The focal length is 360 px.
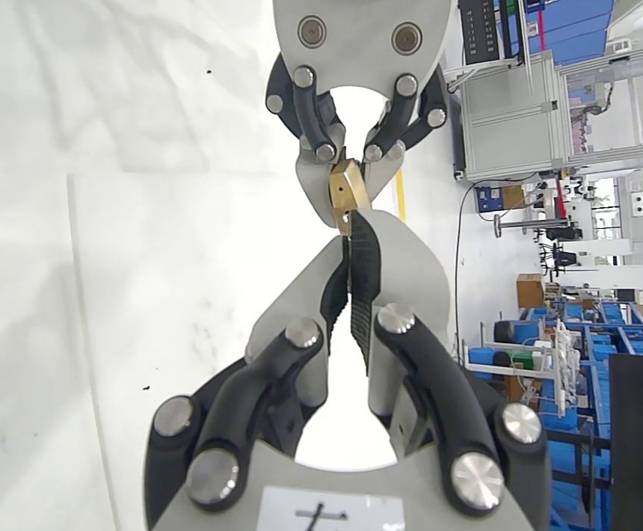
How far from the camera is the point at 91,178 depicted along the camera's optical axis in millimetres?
205

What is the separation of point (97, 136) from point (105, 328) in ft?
0.378

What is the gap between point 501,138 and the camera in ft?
8.855

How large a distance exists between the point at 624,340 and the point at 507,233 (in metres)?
1.701

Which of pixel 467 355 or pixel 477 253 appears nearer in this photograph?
pixel 467 355

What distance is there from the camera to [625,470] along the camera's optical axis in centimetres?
171.4

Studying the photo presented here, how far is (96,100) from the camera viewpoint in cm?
20.6

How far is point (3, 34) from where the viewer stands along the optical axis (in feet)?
0.554

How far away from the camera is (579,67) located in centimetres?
237.5

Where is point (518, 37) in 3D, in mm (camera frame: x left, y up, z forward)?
(-1372, 1572, 2243)

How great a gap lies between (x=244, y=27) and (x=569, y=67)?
3157 mm

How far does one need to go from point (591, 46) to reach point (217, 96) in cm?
735.3

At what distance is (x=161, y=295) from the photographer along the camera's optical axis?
0.239m

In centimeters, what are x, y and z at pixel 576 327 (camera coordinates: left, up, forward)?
(-311.3, -75.6, 420.4)

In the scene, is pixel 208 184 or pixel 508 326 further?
pixel 508 326

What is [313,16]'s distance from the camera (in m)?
0.142

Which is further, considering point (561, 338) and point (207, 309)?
point (561, 338)

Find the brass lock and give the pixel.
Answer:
(348, 192)
